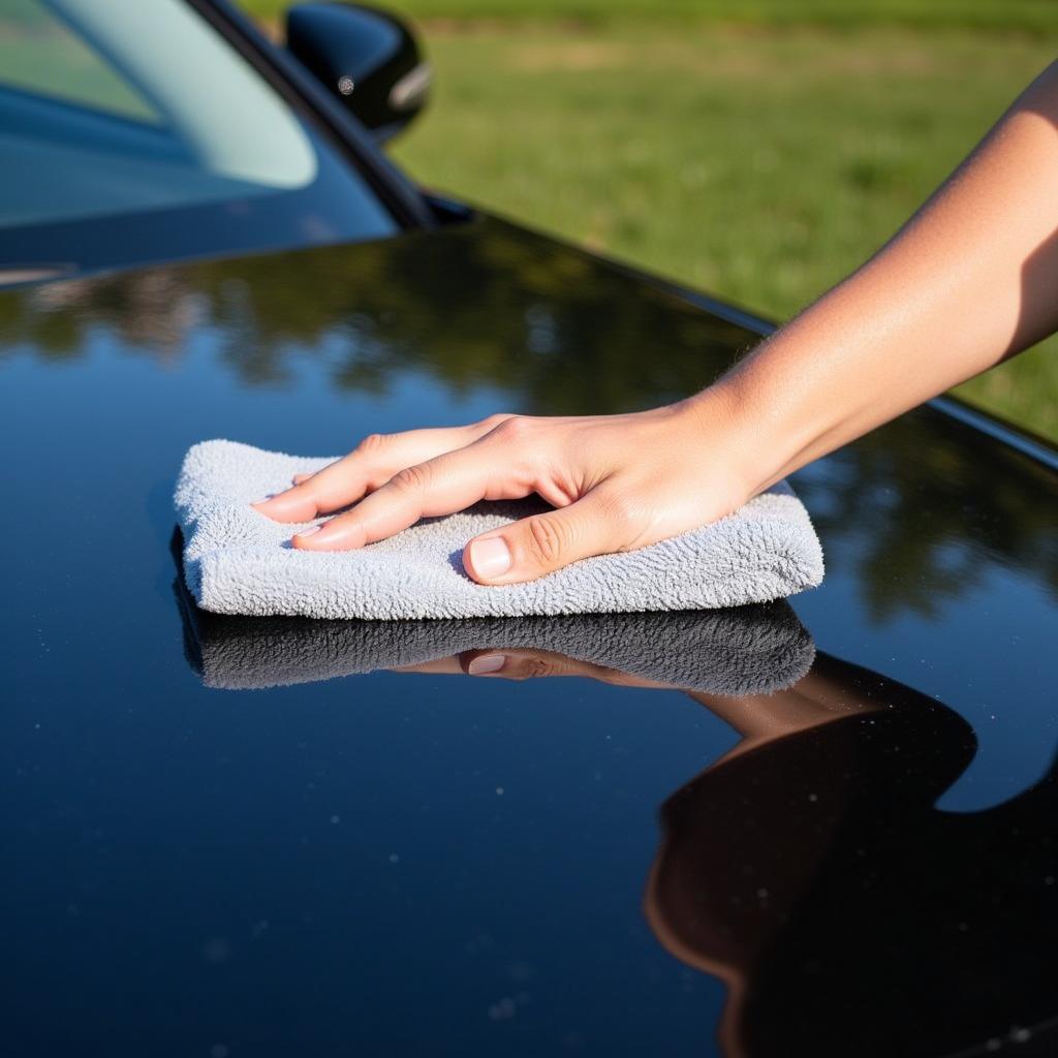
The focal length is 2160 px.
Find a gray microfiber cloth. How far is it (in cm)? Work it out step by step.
Position in the image: (438, 572)
Endpoints: (184, 535), (819, 572)
Size in pixels = sqrt((819 - 184)^2 + (572 - 535)^2) = 636 px
Actual size ≈ 22.0 cm
Depth = focal length * actual size / size in pixels = 2160 * 22.0 / 636 = 74.7 cm
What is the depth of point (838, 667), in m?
0.728
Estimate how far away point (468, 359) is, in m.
0.949
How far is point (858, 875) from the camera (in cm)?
62.7
